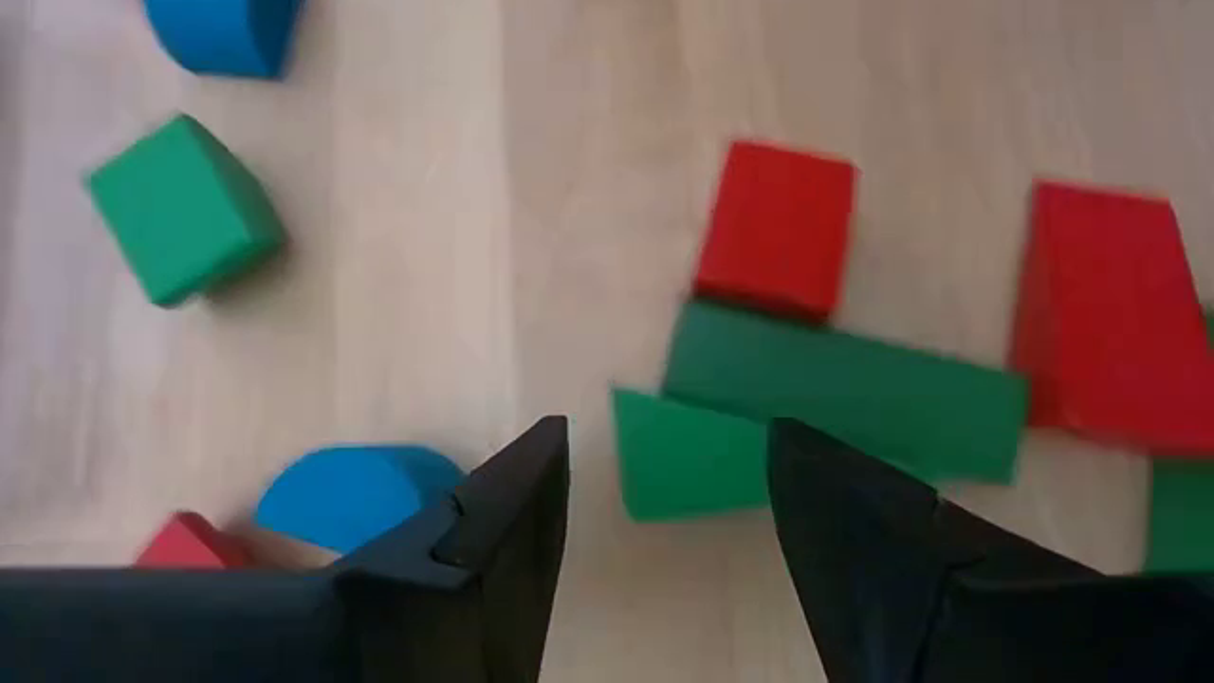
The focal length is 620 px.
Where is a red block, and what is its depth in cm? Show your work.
Pixel: (772, 255)
Edges: (713, 216), (846, 246)
Apparent size = sqrt((846 - 713)^2 + (246 - 216)^2) = 136 px
Actual size: about 2.8 cm
Depth = focal length * actual size / apparent size = 620 * 2.8 / 136 = 12.8 cm
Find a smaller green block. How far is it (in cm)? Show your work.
Pixel: (693, 448)
Edges: (689, 406), (692, 514)
Apparent size = sqrt((692 - 689)^2 + (514 - 406)^2) = 108 px
Actual size: about 2.0 cm
Depth = focal length * actual size / apparent size = 620 * 2.0 / 108 = 11.5 cm
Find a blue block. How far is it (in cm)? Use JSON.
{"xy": [351, 490], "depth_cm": 11.9}
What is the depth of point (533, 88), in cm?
16.0
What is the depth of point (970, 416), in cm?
12.3
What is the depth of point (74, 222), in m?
0.168
